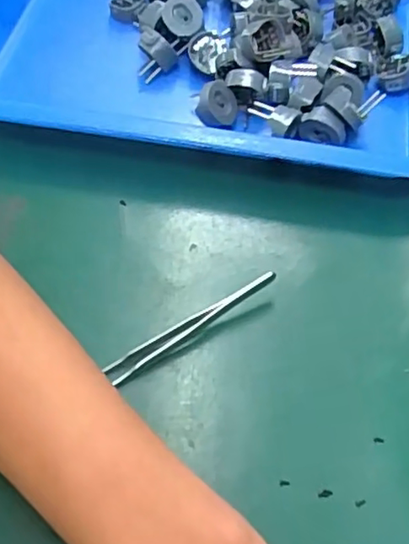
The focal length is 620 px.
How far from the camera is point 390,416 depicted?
290 millimetres

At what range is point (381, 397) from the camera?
295 mm

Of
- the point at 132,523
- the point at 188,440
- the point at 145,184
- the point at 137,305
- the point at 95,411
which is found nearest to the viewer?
the point at 132,523

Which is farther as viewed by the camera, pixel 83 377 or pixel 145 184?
pixel 145 184

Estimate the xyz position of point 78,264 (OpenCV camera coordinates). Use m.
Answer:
(-0.069, -0.005, 0.337)

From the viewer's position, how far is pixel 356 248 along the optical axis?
1.134 feet

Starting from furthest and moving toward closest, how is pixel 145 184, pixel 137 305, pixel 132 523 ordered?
1. pixel 145 184
2. pixel 137 305
3. pixel 132 523

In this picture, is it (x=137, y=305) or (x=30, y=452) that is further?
(x=137, y=305)

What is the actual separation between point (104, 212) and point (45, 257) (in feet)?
0.147

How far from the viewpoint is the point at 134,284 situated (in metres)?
0.331

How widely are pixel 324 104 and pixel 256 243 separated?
97 mm

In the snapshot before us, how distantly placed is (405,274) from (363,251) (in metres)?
0.026

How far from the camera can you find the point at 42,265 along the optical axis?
335 mm

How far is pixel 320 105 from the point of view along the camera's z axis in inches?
14.54

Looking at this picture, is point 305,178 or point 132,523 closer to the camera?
point 132,523

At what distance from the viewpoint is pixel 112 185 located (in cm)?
37.4

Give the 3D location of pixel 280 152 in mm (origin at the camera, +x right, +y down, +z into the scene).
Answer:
(42, -66, 338)

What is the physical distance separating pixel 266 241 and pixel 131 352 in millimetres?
100

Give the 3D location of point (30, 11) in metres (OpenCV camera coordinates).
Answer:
(-0.133, -0.200, 0.461)

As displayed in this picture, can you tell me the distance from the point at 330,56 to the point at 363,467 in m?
0.248

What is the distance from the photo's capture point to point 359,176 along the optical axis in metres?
0.376

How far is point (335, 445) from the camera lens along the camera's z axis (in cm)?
28.7

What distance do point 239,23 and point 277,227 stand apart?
0.512 ft
